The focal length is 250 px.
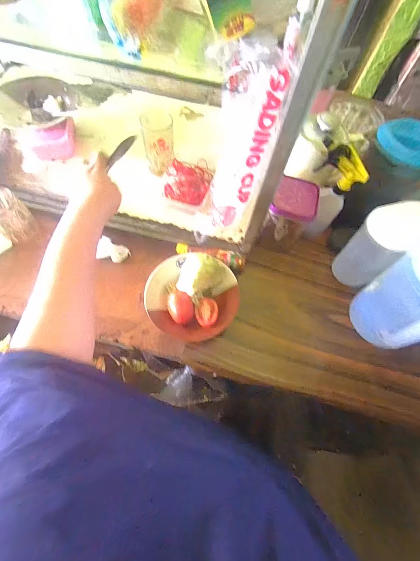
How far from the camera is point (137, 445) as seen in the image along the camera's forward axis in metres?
0.221

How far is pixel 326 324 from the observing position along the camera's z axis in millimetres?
568

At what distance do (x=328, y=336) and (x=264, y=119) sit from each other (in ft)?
1.457

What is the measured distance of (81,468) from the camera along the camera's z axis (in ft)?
0.581

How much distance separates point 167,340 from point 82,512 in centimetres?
37.4

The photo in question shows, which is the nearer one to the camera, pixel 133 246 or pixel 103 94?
pixel 133 246

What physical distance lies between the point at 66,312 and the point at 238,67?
1.321ft

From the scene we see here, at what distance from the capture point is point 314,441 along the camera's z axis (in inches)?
42.80

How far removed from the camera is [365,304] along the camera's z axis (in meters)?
0.514

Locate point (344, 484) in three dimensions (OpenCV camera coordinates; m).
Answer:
(0.528, 0.797, 0.996)

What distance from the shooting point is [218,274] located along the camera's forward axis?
20.81 inches

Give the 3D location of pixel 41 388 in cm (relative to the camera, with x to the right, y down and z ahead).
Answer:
(-15.9, 10.3, 24.1)

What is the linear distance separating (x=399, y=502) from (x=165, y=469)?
1200mm

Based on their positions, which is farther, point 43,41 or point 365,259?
point 43,41

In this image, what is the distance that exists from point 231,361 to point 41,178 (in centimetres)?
64.5

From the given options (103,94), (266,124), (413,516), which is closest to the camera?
(266,124)

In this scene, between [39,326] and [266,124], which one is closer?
[39,326]

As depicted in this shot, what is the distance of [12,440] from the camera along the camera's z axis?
7.34 inches

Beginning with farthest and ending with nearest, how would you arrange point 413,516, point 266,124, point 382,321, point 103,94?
point 413,516 > point 103,94 > point 382,321 > point 266,124

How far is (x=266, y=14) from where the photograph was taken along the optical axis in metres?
0.463

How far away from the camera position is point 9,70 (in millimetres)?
794

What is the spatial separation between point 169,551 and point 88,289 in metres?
0.277

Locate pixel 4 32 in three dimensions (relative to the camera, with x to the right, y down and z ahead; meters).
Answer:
(-0.595, -0.717, 0.736)
